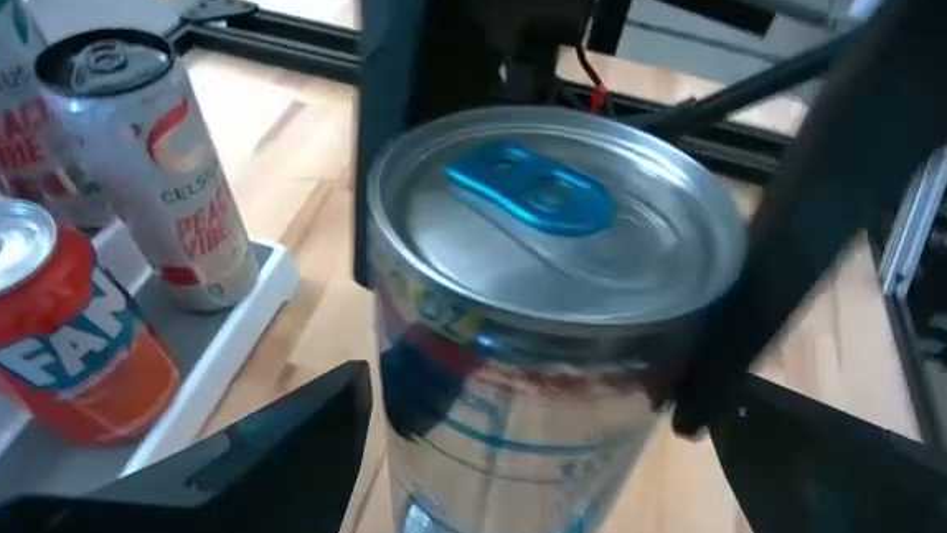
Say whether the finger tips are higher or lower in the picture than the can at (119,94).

lower

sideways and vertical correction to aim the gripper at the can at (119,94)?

6.5 inches left; 2.3 inches up

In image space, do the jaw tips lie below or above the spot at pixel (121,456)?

above

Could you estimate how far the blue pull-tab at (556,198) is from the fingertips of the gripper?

1.9 inches

